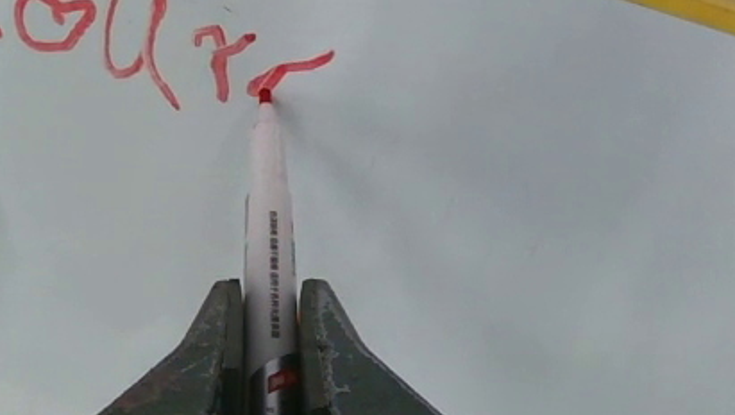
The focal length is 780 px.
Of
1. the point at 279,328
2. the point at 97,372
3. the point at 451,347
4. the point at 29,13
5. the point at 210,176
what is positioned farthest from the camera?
the point at 97,372

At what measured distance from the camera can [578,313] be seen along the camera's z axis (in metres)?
0.216

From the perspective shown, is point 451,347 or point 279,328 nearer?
point 279,328

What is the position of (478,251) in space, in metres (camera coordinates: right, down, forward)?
(0.029, 0.011, 0.208)

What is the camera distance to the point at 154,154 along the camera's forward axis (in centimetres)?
20.5

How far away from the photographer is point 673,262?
0.657ft

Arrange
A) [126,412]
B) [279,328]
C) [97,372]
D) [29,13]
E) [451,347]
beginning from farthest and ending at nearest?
[97,372], [451,347], [29,13], [279,328], [126,412]

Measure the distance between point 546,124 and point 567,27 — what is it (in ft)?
0.078

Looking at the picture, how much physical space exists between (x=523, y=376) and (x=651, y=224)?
2.54 inches

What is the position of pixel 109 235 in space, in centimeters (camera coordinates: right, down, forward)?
(-7.8, 0.8, 22.7)

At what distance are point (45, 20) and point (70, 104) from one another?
2.4 centimetres

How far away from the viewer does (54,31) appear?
186 millimetres

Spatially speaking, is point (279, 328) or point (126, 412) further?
point (279, 328)

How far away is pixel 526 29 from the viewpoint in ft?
0.554

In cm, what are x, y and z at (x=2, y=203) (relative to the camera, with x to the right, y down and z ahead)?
(-11.1, -0.1, 22.6)

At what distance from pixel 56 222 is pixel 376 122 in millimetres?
107

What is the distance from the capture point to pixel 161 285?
0.236 metres

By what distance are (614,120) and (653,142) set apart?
11 millimetres

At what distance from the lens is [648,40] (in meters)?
0.167

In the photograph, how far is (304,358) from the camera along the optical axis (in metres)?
0.098

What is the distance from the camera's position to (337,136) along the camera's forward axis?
0.192 m

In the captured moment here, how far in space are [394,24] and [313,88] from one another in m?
0.026

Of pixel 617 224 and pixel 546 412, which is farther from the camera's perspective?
pixel 546 412
